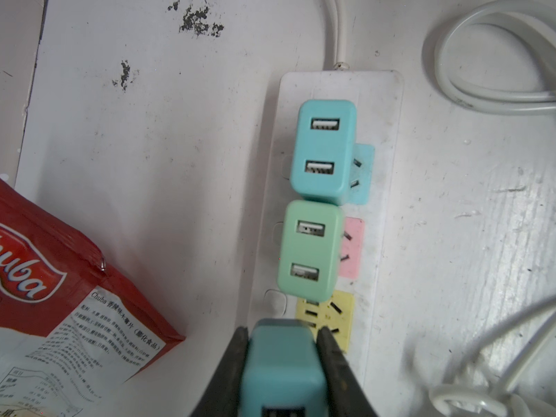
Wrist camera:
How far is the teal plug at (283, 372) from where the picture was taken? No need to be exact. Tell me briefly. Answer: Depth: 69 mm.
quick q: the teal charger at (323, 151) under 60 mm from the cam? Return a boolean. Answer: False
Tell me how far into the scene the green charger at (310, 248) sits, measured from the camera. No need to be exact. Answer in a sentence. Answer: The camera is 102 mm from the green charger at (310, 248).
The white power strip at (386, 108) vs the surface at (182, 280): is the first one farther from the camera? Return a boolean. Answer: False
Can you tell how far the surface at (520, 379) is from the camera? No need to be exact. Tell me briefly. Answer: Close to 140 mm.
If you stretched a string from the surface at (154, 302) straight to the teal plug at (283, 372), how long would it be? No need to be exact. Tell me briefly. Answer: Estimated: 192 mm.
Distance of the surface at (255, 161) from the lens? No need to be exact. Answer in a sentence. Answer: That's 193 mm.
